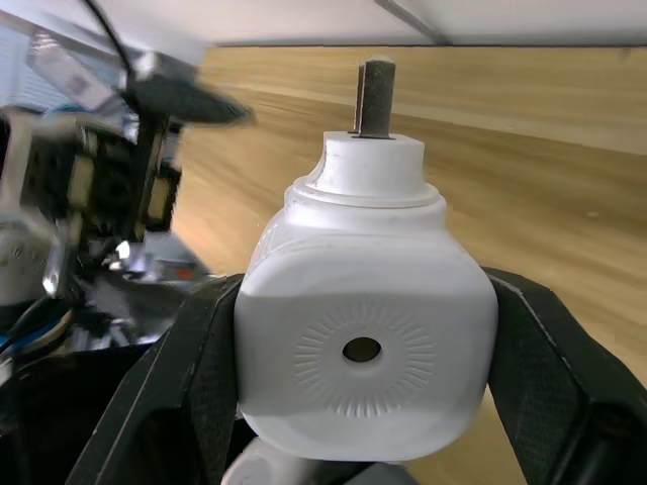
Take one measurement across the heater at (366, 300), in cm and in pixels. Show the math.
True size ≈ 8.7 cm
Edge pixels: (366, 62), (366, 460)
Apparent size = 460 − 62 = 398 px
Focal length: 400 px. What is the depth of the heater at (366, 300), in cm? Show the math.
Distance = focal length × true size ÷ apparent size = 400 × 8.7 ÷ 398 = 8.7 cm
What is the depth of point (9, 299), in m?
0.295
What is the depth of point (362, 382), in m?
0.083
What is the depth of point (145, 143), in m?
0.181
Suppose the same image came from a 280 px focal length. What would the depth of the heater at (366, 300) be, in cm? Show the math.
Distance = focal length × true size ÷ apparent size = 280 × 8.7 ÷ 398 = 6.1 cm
